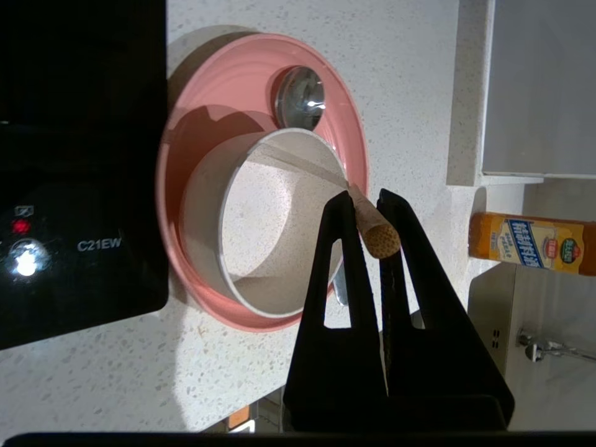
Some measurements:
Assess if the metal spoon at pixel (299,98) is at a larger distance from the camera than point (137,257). yes
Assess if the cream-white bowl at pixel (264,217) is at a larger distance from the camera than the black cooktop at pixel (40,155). yes
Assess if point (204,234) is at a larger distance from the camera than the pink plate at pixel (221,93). no
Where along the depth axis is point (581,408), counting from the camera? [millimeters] The camera sees point (581,408) at a depth of 999 mm.
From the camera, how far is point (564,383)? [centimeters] In this image, the depth of point (564,383) is roughly 102.3 cm.
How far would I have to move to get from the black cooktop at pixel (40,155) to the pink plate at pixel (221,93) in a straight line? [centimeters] Measured point to point, the black cooktop at pixel (40,155) and the pink plate at pixel (221,93) are 10.8 cm apart.
